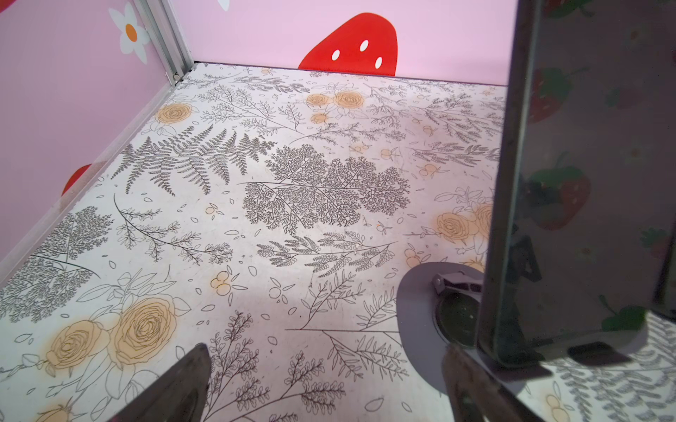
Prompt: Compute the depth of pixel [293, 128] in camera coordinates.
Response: 27.4 centimetres

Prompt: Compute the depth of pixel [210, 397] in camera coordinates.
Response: 13.5 centimetres

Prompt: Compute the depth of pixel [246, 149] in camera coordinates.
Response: 25.2 centimetres

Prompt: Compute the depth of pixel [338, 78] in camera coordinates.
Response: 34.1 centimetres

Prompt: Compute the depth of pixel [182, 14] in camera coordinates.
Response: 35.1 centimetres

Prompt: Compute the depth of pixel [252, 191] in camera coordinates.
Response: 22.0 centimetres

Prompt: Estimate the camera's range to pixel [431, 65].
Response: 36.8 centimetres

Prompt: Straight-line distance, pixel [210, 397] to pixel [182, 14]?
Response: 46.2 centimetres

